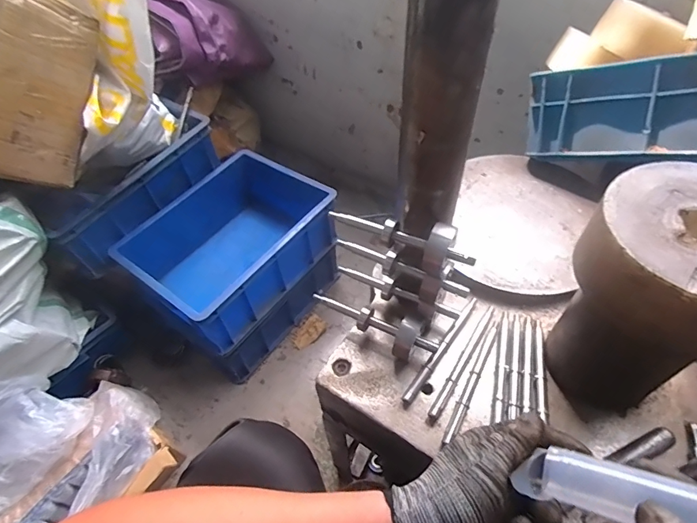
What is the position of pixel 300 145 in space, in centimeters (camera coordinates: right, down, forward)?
(-15.4, -37.1, 139.1)

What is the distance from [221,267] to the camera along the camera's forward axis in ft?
3.446

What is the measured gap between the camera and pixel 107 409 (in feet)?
2.549

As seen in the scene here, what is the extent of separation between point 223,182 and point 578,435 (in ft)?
2.835

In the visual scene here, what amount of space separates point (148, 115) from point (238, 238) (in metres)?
0.341

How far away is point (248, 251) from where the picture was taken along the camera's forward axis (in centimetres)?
109.5

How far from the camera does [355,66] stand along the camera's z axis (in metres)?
1.149

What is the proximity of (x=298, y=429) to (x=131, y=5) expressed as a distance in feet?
2.681

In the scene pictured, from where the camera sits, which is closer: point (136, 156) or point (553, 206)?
point (553, 206)

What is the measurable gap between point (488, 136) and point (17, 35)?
90.0 cm

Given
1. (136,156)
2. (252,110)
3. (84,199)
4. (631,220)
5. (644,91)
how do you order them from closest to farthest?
1. (631,220)
2. (644,91)
3. (84,199)
4. (136,156)
5. (252,110)

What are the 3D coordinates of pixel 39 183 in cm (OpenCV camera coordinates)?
(-51.9, -13.1, 71.7)

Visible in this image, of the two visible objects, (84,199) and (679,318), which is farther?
(84,199)

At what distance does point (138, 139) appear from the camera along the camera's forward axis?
87.3 centimetres

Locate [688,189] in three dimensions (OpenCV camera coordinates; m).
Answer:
(0.278, -0.058, 0.361)

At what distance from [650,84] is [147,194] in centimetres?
85.0

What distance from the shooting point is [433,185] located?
42.7cm

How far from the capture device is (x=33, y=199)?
759mm

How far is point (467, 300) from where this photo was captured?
54.8 cm

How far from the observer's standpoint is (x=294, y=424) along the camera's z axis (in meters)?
0.901

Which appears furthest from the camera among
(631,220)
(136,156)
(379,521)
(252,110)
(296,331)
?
(252,110)

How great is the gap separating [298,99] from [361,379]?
102.5 centimetres

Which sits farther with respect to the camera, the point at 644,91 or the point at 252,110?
the point at 252,110
